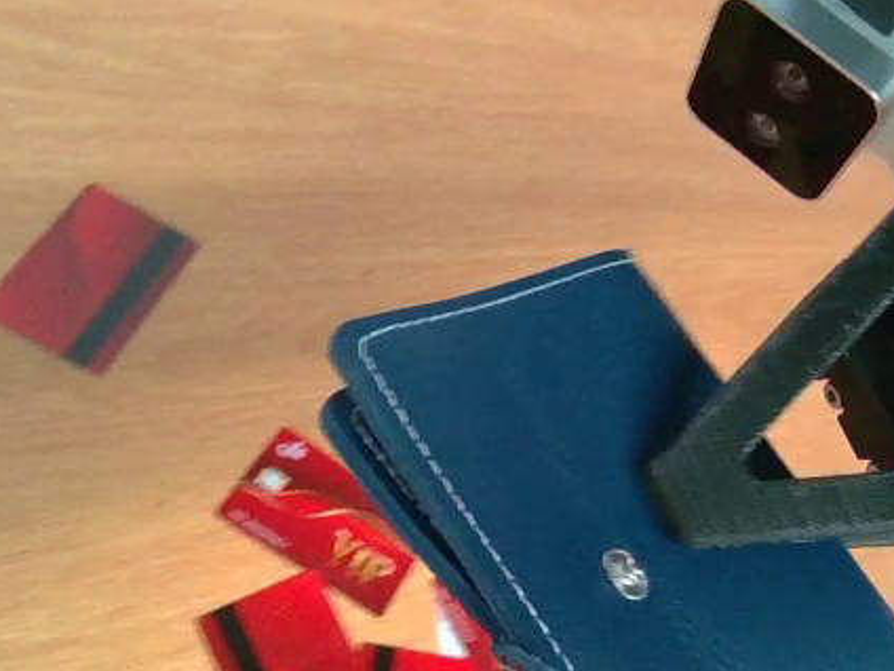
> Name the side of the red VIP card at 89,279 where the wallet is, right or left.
right
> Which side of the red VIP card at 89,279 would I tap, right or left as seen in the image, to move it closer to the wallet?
left
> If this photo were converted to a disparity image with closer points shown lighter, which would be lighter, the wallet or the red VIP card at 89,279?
the wallet
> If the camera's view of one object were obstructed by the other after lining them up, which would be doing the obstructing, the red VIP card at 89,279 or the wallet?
the wallet
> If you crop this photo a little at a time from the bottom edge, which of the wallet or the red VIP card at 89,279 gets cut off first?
the wallet
